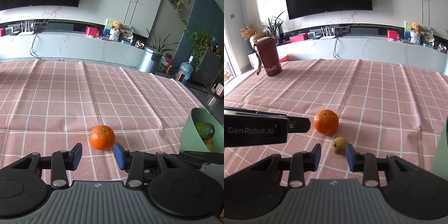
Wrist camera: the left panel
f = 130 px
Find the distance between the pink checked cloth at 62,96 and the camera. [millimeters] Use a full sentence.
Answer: From where the picture was taken, the pink checked cloth at 62,96 is about 301 millimeters away.
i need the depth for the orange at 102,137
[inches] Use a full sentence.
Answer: The orange at 102,137 lies at roughly 7.9 inches from the camera.
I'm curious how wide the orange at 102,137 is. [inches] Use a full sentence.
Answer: A grasp on the orange at 102,137 requires a jaw opening of about 1.7 inches.
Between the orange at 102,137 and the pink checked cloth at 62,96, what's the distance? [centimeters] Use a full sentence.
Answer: distance from the orange at 102,137 to the pink checked cloth at 62,96 is roughly 15.7 centimeters
